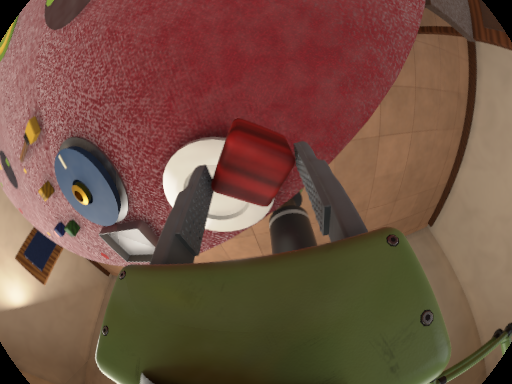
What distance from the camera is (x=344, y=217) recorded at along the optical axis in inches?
2.54

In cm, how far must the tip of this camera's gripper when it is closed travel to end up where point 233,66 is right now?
17.9

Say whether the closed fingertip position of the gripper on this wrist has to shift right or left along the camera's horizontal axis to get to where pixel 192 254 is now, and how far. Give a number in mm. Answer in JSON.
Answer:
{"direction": "left", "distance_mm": 33}

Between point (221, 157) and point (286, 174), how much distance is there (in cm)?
4.6

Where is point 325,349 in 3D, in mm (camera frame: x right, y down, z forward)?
(14, 33, 25)

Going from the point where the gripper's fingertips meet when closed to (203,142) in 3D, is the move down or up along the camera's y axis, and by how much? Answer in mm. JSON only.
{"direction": "up", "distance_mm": 53}

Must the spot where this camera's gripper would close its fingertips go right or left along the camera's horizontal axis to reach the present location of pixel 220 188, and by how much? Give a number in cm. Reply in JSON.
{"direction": "left", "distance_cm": 2.2}

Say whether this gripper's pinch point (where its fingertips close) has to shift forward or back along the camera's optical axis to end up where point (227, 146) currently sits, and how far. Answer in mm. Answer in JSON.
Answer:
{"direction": "back", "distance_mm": 35}

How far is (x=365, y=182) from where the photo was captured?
1.317 metres

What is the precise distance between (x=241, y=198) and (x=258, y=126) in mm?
60

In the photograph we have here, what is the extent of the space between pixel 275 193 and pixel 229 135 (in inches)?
2.14

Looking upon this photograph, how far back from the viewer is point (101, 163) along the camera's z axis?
290mm

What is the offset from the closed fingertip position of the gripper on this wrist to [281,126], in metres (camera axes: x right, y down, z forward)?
(0.046, -0.083, 0.135)

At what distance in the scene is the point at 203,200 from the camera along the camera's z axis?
118mm

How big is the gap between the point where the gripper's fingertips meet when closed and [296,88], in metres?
0.178

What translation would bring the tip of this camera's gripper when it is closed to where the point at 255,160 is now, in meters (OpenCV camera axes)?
(0.003, 0.005, -0.030)

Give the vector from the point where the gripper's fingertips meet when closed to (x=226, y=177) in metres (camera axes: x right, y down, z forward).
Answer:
(-0.017, 0.015, -0.022)

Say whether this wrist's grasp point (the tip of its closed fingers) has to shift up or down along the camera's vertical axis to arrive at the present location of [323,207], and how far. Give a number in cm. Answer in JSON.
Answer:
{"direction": "down", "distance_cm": 3.2}

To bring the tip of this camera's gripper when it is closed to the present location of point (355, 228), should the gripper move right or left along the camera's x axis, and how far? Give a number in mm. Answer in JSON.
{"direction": "right", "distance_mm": 41}

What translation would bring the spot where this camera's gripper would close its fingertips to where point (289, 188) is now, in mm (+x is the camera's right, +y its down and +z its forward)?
(72, 18, 215)
